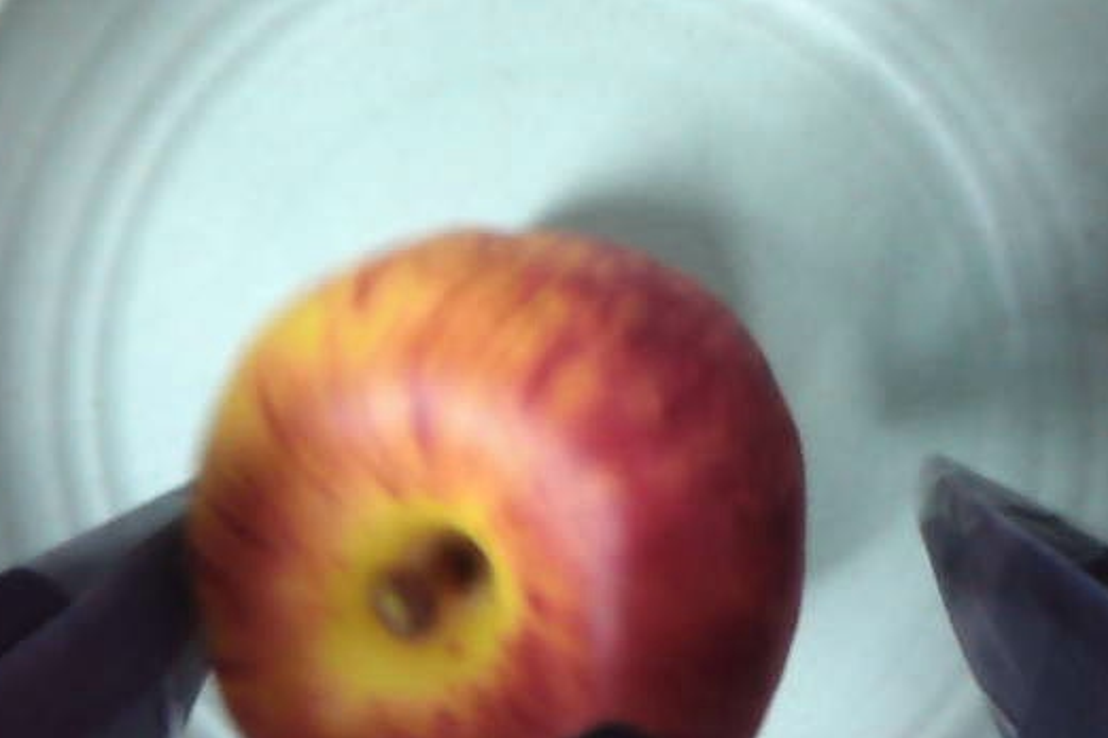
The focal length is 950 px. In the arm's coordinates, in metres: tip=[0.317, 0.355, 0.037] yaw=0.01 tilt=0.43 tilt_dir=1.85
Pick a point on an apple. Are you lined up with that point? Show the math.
Apple: pixel (506, 516)
Spot straight below the gripper: (595, 483)
Error right in the picture ≈ -0.003 m
Error up in the picture ≈ 0.005 m, ignoring height (the point only appears below the landing spot because of the viewpoint)
Picture right, in the arm's axes = (cos(yaw), sin(yaw)) = (cos(0.01), sin(0.01)) = (1.000, 0.010)
Picture up, in the arm's axes = (-sin(yaw), cos(yaw)) = (-0.010, 1.000)
Move = error right × picture right + error up × picture up = -0.003 × (1.000, 0.010) + 0.005 × (-0.010, 1.000) = (-0.003, 0.005) m
Target = tip + move = (0.317, 0.355) + (-0.003, 0.005) = (0.314, 0.360) m
Length of the move = √((-0.003)² + 0.005²) = 0.006 m
Lined up (within 0.02 m)? 0.006 < 0.02, so yes
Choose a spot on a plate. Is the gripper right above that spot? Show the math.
Plate: pixel (540, 5)
Spot straight below the gripper: (595, 483)
Error right in the picture ≈ -0.011 m
Error up in the picture ≈ 0.072 m
Picture right, in the arm's axes = (cos(yaw), sin(yaw)) = (cos(0.01), sin(0.01)) = (1.000, 0.010)
Picture up, in the arm's axes = (-sin(yaw), cos(yaw)) = (-0.010, 1.000)
Move = error right × picture right + error up × picture up = -0.011 × (1.000, 0.010) + 0.072 × (-0.010, 1.000) = (-0.012, 0.072) m
Target = tip + move = (0.317, 0.355) + (-0.012, 0.072) = (0.305, 0.427) m
Length of the move = √((-0.012)² + 0.072²) = 0.073 m
Lined up (within 0.02 m)? 0.073 ≥ 0.02, so no
